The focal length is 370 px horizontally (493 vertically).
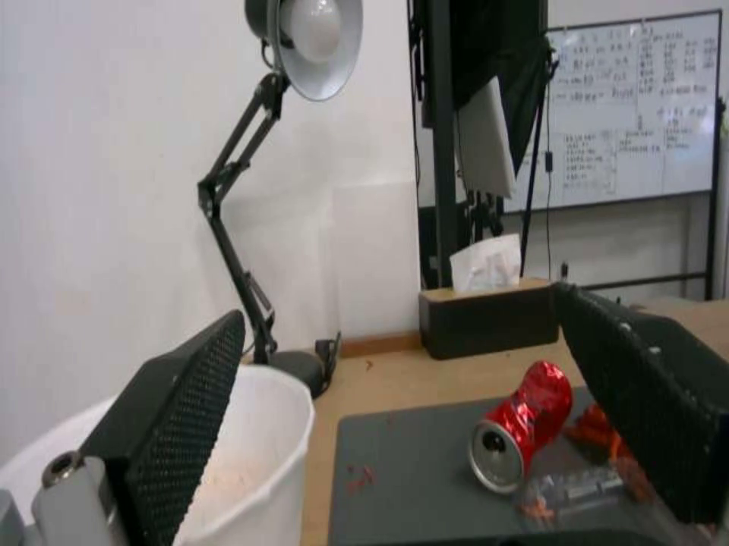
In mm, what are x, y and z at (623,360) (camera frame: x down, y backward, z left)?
(15, -86, -61)

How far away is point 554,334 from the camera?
64.5cm

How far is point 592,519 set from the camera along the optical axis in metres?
0.30

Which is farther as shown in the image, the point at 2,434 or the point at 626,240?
the point at 626,240

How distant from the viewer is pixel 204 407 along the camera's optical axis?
0.09 m

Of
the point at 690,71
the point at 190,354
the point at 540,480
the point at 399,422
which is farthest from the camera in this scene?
the point at 690,71

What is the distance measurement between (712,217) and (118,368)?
11.321 ft

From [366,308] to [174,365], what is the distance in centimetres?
60.6

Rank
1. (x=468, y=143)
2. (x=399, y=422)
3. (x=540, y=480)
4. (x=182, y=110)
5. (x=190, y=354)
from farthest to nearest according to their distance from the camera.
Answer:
(x=468, y=143), (x=182, y=110), (x=399, y=422), (x=540, y=480), (x=190, y=354)

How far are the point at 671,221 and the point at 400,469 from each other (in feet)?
10.61

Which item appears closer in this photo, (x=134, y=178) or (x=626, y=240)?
(x=134, y=178)

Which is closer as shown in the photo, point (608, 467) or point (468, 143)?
point (608, 467)

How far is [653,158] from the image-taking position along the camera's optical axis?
7.993ft

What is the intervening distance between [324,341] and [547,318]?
398 mm

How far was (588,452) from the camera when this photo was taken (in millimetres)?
379

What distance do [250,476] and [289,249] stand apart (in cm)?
40.3

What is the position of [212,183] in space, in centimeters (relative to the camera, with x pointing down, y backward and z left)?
(-11.6, -59.7, 25.0)

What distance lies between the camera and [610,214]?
2661 mm

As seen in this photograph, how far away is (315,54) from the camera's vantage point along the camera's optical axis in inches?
15.93

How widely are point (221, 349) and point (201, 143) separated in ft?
2.20

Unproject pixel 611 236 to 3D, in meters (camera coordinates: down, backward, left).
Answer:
(-0.229, -2.690, -1.808)

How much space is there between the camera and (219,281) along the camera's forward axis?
2.357ft

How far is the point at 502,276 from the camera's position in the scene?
2.193 ft
